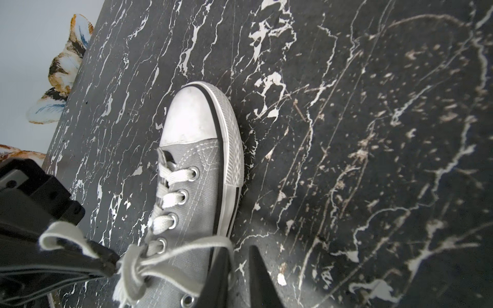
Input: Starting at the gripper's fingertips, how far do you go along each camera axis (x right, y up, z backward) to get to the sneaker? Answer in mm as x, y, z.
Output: (-33, 55, -31)
